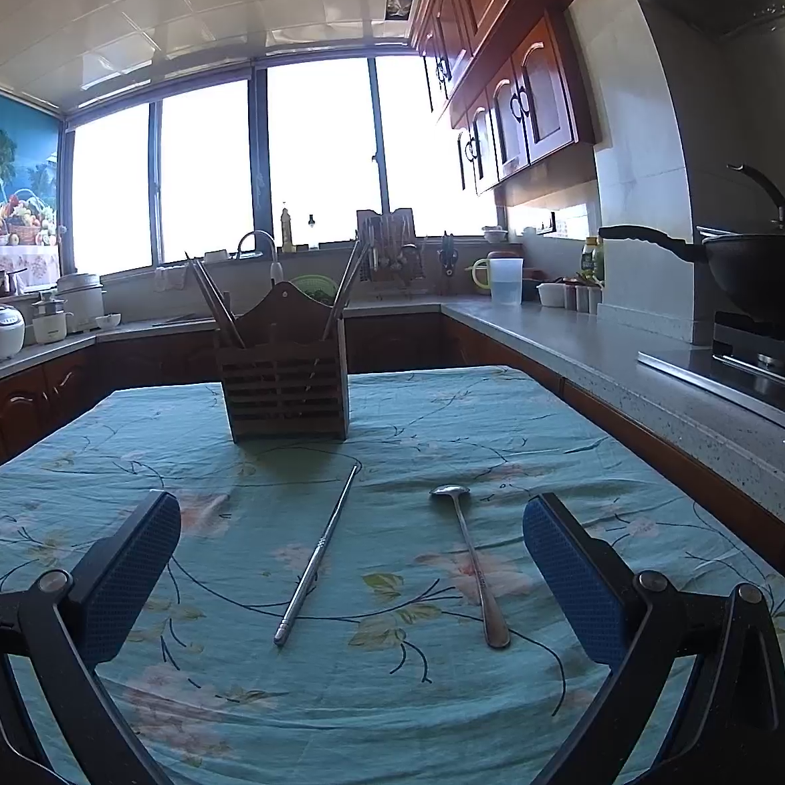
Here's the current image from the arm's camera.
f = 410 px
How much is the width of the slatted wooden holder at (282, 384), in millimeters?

~149 millimeters

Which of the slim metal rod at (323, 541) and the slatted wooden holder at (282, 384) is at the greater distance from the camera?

the slatted wooden holder

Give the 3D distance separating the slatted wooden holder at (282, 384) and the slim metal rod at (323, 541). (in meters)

~0.22 meters

